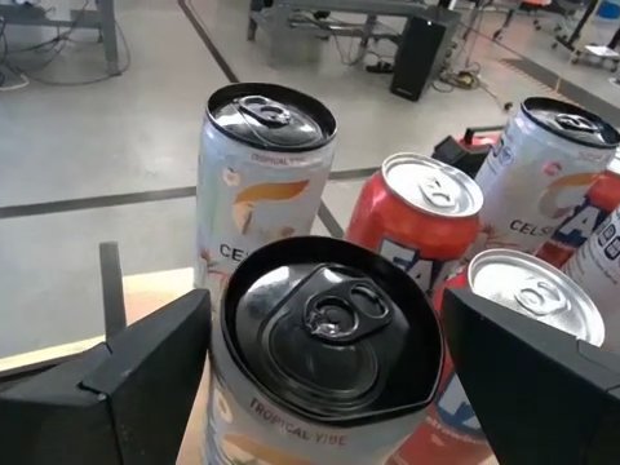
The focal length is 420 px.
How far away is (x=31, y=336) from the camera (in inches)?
49.31

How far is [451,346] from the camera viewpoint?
0.335 ft

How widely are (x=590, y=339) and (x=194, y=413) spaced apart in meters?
0.192

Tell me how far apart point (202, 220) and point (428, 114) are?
10.967 ft

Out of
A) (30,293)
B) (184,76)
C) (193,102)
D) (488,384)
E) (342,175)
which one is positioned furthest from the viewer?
(184,76)

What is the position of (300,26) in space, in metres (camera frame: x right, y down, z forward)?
(-0.080, -1.633, 3.313)

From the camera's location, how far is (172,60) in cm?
297.3

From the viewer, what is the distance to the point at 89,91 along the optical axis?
242.2 centimetres

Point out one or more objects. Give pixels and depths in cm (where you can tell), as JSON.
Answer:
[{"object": "silver-topped can", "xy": [528, 304]}, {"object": "pale can", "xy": [261, 175], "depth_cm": 15.6}, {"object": "black-topped can", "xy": [320, 342], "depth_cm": 8.5}, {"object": "red can", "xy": [419, 212], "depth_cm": 20.6}]

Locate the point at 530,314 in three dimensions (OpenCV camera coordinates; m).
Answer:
(0.085, 0.032, 0.163)

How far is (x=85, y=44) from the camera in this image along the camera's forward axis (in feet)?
9.385

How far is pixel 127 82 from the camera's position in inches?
102.29

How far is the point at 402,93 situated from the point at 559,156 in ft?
11.156

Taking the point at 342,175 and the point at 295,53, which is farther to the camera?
the point at 295,53

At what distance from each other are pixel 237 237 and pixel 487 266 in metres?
0.108

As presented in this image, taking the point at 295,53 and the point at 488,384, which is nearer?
the point at 488,384

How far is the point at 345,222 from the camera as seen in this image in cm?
202.2

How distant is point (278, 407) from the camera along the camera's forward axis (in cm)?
7.6
